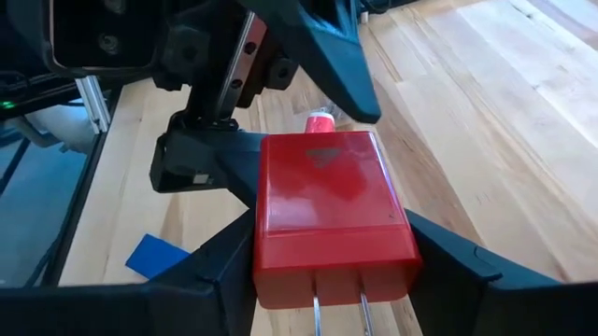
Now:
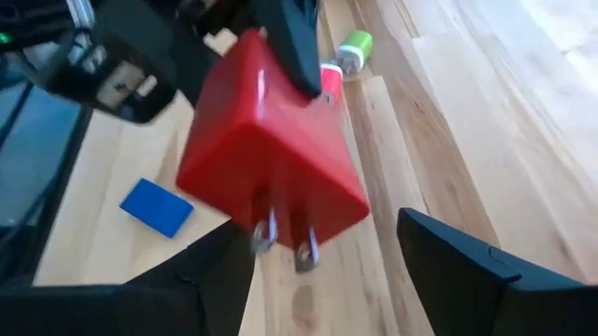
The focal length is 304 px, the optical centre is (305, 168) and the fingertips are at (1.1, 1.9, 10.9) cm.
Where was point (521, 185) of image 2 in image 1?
[512, 213]
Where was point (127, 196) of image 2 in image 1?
[132, 253]
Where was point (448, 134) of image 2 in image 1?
[437, 169]
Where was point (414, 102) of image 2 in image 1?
[403, 141]
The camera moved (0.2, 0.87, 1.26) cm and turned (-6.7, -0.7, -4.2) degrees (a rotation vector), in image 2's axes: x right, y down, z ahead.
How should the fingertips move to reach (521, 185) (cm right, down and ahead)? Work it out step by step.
Same point in image 1: (512, 213)
Lens distortion: small
Without the rotation = (512, 213) rotated by (6.7, 0.7, 4.2) degrees = (512, 192)
Disparity in x = 512 - 521 = -9 px, too small to triangulate
Estimated depth ~ 24.3 cm
Right of the camera ~ 17.5 cm
Down from the camera ~ 1.4 cm
Offset = (right, down, depth) - fingertips = (17.5, 1.4, 24.3) - (1.1, 1.9, 10.9) = (16.4, -0.5, 13.4) cm
Would the fingertips close on that exact spot? no
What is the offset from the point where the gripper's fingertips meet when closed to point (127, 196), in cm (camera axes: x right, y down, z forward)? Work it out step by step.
Same point in image 1: (132, 253)
Lens distortion: small
Without the rotation = (132, 253) rotated by (6.7, 0.7, 4.2) degrees = (136, 203)
Disparity in x = 136 - 127 = 9 px, too small to triangulate
Estimated depth ~ 28.6 cm
Right of the camera ~ -16.9 cm
Down from the camera ~ 2.7 cm
Offset = (right, down, depth) - fingertips = (-16.9, 2.7, 28.6) - (1.1, 1.9, 10.9) = (-18.0, 0.8, 17.7) cm
Would the fingertips close on that exact spot? no
